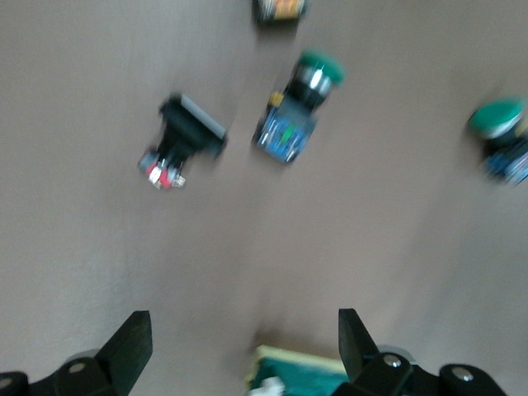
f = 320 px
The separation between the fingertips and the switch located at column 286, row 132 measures 0.13 m.
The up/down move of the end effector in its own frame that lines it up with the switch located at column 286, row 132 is 0.10 m up.
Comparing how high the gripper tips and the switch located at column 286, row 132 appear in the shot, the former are lower.
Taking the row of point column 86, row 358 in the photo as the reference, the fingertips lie above it.
